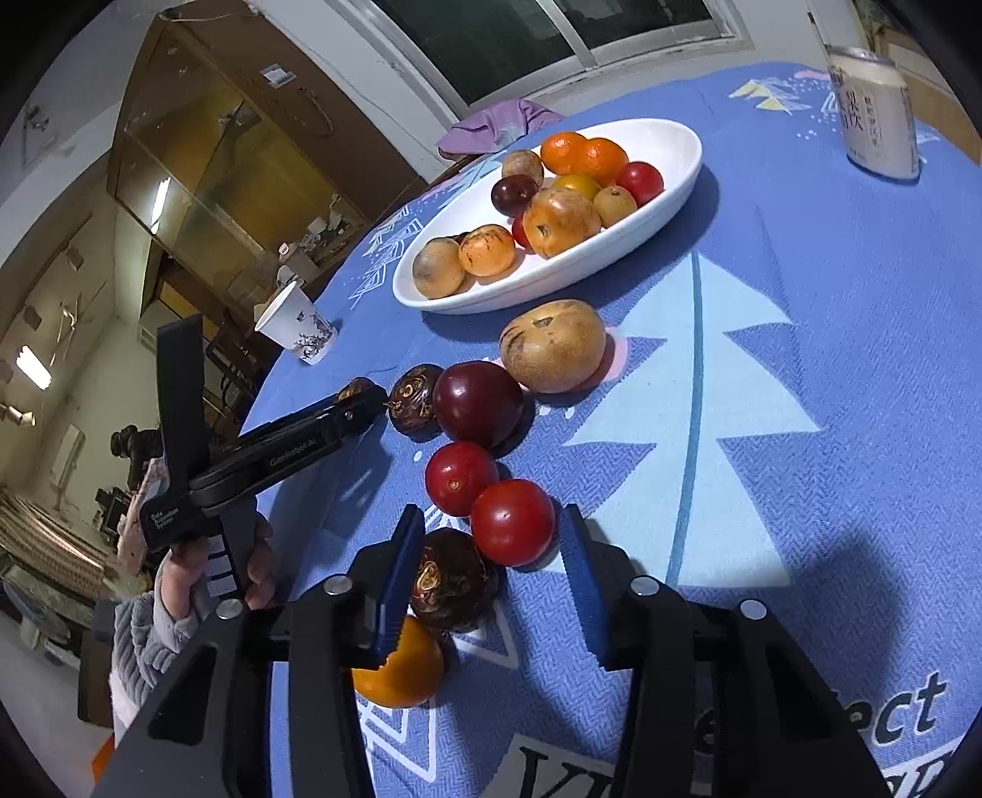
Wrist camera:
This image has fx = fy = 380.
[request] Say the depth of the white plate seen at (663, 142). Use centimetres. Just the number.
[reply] 20.7
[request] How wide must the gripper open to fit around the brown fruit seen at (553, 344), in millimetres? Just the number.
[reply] 45
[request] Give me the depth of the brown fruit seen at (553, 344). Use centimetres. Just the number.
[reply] 14.5
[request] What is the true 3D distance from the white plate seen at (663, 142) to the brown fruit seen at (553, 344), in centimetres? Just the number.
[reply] 21.6
